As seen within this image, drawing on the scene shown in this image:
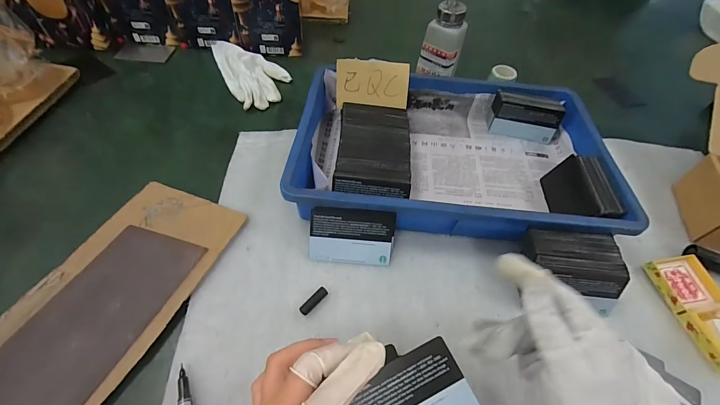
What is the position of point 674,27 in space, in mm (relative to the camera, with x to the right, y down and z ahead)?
(749, -418, 790)

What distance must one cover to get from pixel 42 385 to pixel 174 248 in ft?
0.46

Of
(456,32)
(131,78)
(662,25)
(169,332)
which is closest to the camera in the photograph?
(169,332)

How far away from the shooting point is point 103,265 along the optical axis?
329 mm

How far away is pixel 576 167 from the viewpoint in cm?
38.7

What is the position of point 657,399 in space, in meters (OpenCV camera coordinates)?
(0.251, 0.166, 0.280)

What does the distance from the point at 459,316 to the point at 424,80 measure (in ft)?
1.06

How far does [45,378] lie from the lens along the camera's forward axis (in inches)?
10.39

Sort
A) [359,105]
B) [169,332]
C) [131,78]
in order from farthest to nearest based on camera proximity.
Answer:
1. [131,78]
2. [359,105]
3. [169,332]

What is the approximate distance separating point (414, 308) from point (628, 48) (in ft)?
2.79

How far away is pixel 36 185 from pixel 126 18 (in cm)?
33.6

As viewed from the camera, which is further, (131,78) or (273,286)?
(131,78)

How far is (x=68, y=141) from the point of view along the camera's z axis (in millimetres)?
435

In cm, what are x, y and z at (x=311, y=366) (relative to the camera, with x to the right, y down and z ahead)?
(-3.0, 10.4, 21.0)

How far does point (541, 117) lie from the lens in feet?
1.49

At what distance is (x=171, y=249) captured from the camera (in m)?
0.34

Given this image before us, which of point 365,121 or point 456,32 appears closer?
point 365,121

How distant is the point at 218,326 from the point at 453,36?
1.587 ft

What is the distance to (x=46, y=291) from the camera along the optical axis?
30.8 cm

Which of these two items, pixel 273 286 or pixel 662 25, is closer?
pixel 273 286

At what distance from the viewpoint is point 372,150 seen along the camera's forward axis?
0.39 m

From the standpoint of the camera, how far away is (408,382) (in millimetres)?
205

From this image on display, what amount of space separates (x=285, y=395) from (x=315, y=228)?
0.17 meters
